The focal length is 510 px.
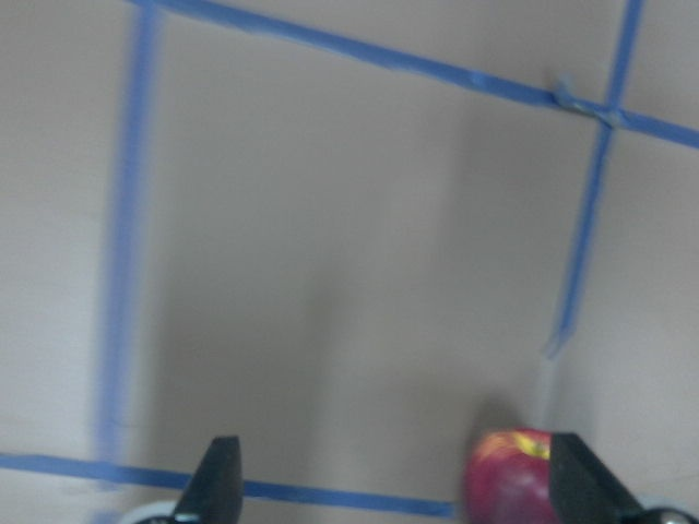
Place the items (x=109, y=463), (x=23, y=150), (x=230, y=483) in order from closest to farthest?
1. (x=230, y=483)
2. (x=23, y=150)
3. (x=109, y=463)

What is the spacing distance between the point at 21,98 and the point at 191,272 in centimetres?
11.3

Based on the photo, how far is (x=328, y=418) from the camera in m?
0.280

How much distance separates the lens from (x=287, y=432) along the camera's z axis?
27.8 cm

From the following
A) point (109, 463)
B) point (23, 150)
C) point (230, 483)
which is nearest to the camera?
point (230, 483)

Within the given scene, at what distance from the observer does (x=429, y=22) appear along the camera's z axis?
26.2cm

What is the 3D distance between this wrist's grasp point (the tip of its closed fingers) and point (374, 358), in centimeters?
11.9

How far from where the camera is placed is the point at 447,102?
267 millimetres

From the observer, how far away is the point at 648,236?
293 mm

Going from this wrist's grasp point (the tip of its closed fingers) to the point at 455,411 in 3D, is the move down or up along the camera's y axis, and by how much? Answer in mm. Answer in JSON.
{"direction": "down", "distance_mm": 27}

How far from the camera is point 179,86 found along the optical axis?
0.248 meters

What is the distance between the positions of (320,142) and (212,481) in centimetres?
18.2

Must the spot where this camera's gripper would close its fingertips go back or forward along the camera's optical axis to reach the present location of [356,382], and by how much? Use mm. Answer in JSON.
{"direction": "forward", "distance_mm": 119}

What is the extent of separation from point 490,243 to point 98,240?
0.672ft

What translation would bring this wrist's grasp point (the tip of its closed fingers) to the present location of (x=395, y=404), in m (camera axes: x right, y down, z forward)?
(0.012, 0.021, 0.124)

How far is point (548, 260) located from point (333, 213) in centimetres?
12.5

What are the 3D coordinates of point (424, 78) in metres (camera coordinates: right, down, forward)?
(0.037, -0.097, 0.264)

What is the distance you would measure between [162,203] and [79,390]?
10.6cm

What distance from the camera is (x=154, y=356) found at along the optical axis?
0.263 metres

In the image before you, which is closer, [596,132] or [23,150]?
[23,150]

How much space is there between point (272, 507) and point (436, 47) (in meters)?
0.264

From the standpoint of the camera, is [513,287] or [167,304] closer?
[167,304]

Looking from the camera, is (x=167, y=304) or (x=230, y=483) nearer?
(x=230, y=483)

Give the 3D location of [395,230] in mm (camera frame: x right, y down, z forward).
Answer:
(23, -18, 272)

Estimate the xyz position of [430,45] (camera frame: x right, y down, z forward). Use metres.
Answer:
(0.041, -0.114, 0.263)

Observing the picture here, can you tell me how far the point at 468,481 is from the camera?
0.291m

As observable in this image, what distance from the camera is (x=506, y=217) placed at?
280 millimetres
